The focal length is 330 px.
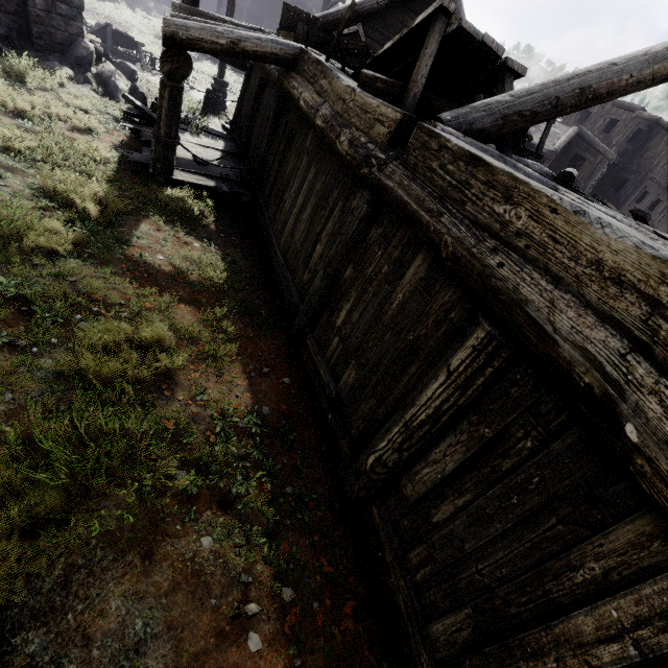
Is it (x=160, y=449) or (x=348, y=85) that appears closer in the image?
(x=160, y=449)

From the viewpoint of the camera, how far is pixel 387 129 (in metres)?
3.85

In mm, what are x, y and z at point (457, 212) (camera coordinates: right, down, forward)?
(1044, -1027, 2820)

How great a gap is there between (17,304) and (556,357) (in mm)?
4938

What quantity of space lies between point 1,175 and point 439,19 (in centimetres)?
647

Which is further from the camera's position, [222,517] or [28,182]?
[28,182]

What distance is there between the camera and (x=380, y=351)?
355cm

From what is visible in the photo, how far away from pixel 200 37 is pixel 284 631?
8518mm

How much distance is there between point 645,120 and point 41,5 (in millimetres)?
33437

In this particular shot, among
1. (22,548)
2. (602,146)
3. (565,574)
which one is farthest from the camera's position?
(602,146)

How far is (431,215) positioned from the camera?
9.80 ft

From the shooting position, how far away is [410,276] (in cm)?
326

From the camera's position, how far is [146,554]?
8.44 ft

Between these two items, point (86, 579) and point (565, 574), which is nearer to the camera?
point (565, 574)

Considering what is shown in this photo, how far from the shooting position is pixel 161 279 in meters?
5.07

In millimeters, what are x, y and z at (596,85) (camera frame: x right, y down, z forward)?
(3007, -2852, 3826)

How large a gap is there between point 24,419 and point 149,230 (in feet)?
13.1

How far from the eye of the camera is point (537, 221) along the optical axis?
2.24m

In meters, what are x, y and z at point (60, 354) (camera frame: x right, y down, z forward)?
(-2.82, 0.21, 3.44)

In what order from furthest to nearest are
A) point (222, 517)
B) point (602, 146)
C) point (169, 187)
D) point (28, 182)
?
point (602, 146) > point (169, 187) > point (28, 182) > point (222, 517)

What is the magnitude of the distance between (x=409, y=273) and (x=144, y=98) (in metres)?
12.6

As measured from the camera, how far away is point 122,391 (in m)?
3.41

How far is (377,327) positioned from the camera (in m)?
3.62
